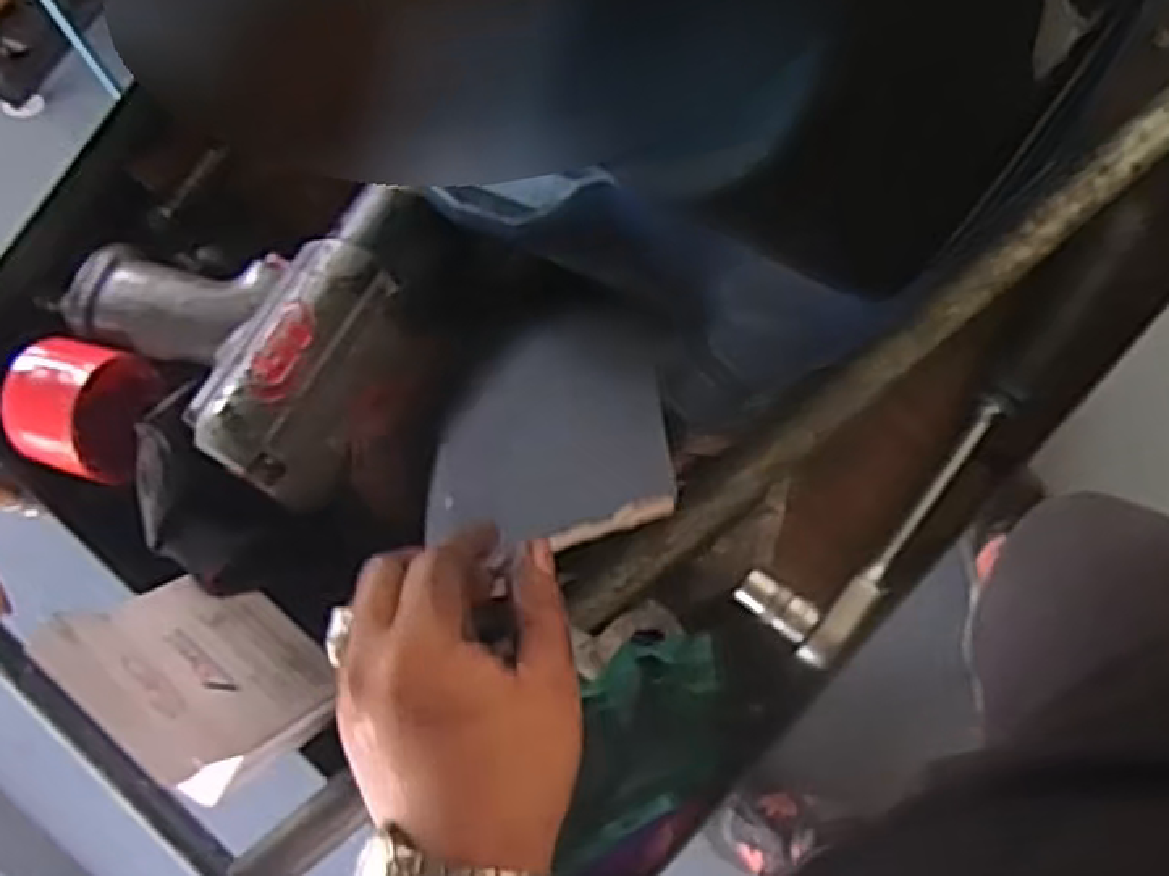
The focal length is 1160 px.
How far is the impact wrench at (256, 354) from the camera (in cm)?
58.3
